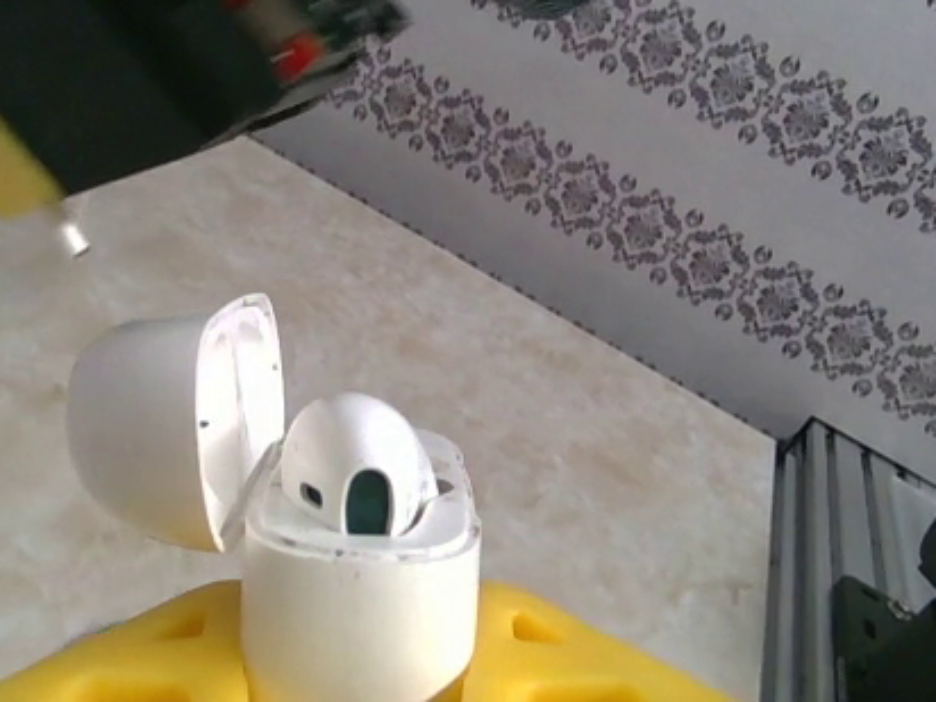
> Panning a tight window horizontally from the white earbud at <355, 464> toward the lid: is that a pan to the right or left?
left
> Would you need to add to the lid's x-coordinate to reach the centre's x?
yes
